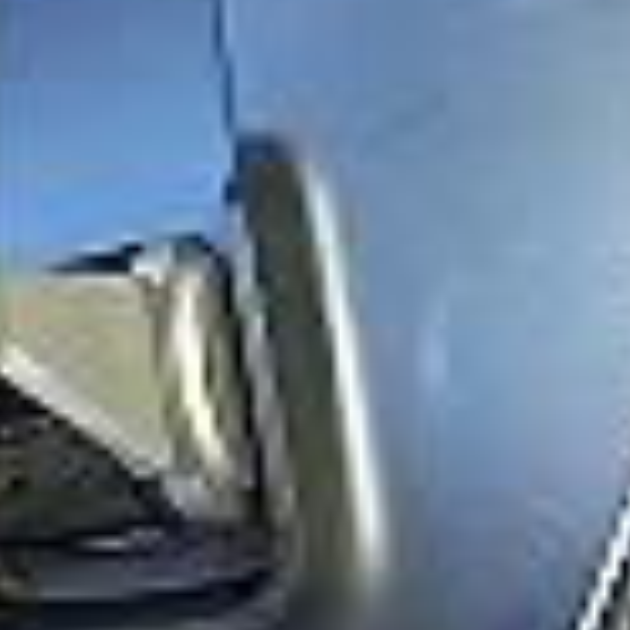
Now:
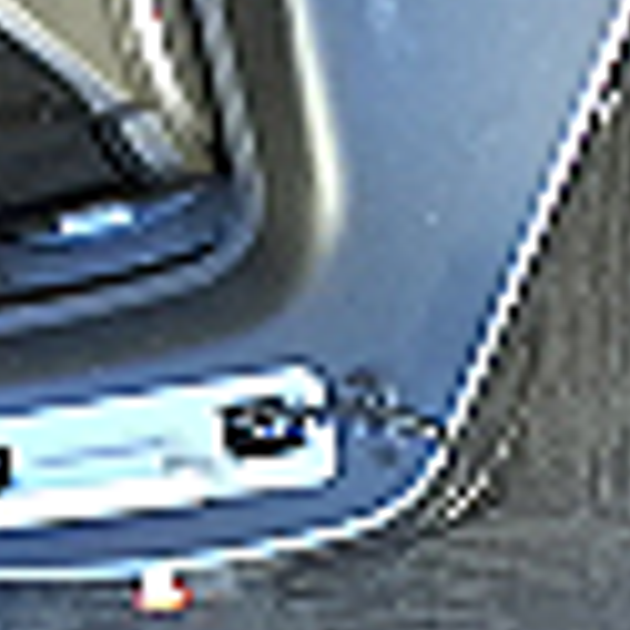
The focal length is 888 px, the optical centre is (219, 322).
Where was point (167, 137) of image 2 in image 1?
[208, 495]
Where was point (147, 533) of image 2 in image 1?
out of view
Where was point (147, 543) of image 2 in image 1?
out of view
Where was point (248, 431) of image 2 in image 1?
out of view
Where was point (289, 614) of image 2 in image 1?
out of view
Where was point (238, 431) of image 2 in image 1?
out of view
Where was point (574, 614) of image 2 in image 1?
out of view
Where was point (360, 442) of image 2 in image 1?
out of view
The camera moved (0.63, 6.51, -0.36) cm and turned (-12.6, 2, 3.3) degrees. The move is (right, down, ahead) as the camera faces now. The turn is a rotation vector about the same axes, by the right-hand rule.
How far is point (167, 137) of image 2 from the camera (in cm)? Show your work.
Same point in image 1: (208, 495)
Lens distortion: small
Without the rotation = (208, 495) rotated by (12.6, -2, -3.3) degrees = (182, 299)
Parallax in y = 299 - 137 = 162 px
Pixels from centre = 299 - 322 = -23 px
Depth = (focal length · move down - pixels from centre · move ahead) / parallax = (888 · 6.51 - (-23) · (-0.36)) / 162 = (5780.88 - 8.28) / 162 = 5772.6 / 162 = 35.6 cm
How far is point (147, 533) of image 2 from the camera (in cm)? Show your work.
Same point in image 1: out of view, so can't triangulate
Depth by eye ≈ 42.4 cm
